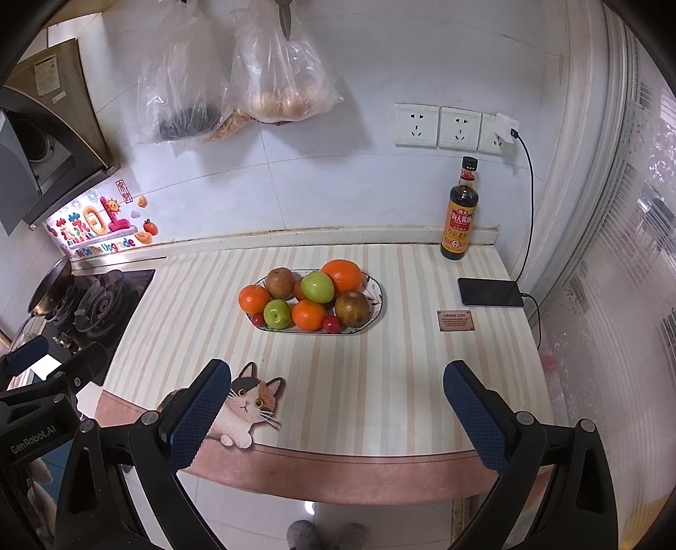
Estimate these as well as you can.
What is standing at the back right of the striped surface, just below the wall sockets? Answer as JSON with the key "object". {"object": "dark bottle with a red and yellow label"}
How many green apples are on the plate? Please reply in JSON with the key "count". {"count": 2}
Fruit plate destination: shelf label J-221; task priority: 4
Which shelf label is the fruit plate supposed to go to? The fruit plate should go to shelf label J-221.
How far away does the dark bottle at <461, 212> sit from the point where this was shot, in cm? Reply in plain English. The depth is 48.3 cm.
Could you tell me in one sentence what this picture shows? Two black robot grippers reach over a striped kitchen counter that holds a plate of fruit, a dark bottle and a black phone, with a stove to the left.
